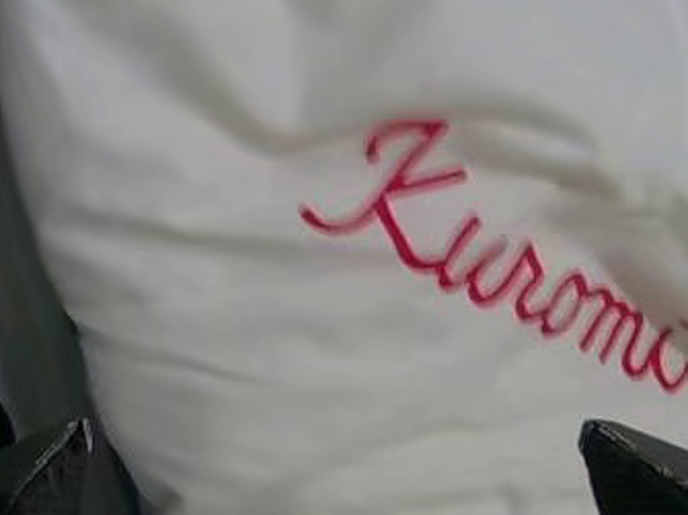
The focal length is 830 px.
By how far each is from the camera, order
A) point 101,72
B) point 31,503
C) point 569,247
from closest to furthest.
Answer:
1. point 31,503
2. point 101,72
3. point 569,247

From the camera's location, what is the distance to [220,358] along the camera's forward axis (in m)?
0.229

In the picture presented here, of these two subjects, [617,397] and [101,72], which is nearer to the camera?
[101,72]

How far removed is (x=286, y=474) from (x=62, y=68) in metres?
0.125

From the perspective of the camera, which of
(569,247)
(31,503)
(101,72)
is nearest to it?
(31,503)

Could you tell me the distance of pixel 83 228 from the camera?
0.723ft

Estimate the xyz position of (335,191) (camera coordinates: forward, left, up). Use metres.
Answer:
(0.219, 0.003, 0.017)

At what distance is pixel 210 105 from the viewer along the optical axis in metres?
0.205

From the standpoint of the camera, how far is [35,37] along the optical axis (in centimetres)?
19.4

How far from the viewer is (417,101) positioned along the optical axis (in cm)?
20.7

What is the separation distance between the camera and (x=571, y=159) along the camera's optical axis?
22.2cm

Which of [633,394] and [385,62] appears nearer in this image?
[385,62]

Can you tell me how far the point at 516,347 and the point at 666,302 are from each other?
50 mm

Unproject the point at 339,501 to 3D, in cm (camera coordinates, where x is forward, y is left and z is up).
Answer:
(23.8, 0.1, -7.1)

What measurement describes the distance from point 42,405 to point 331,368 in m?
0.515

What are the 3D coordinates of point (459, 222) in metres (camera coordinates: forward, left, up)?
(0.227, -0.030, 0.009)

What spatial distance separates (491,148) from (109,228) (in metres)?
0.101

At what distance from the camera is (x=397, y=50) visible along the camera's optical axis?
0.200m

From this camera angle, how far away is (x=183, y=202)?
0.714 ft

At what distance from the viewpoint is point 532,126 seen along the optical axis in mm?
215

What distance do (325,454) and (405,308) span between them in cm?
4.8

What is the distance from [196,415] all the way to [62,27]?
4.25 inches
